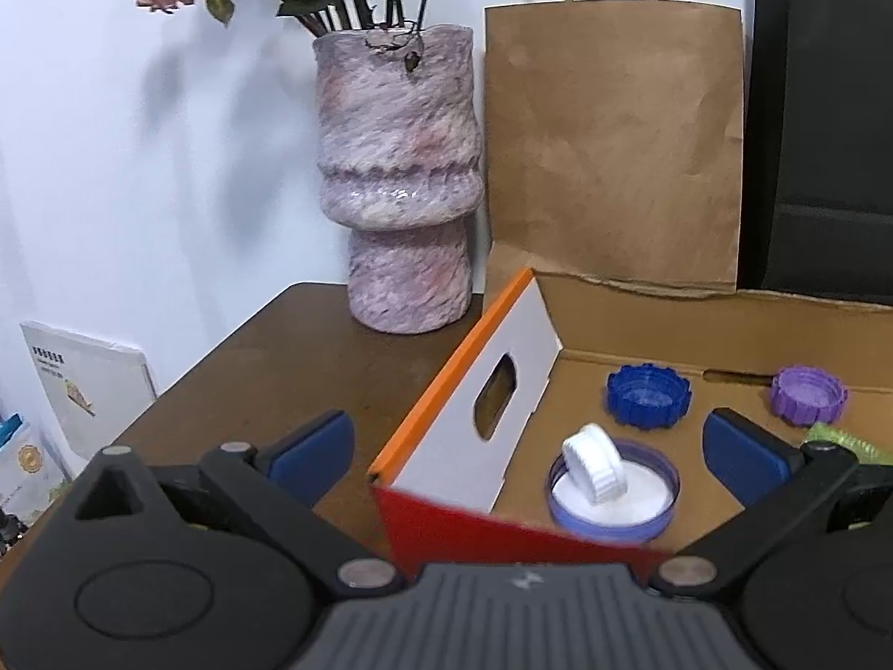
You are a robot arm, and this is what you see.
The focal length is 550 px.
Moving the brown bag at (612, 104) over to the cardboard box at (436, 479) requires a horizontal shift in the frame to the left.
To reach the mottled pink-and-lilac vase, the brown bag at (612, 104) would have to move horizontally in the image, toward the left.
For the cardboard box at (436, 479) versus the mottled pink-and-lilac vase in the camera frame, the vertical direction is down.
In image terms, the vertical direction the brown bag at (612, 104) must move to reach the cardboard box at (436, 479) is down.
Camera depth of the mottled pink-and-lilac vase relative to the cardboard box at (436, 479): farther.
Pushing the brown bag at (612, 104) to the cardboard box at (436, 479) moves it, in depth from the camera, closer
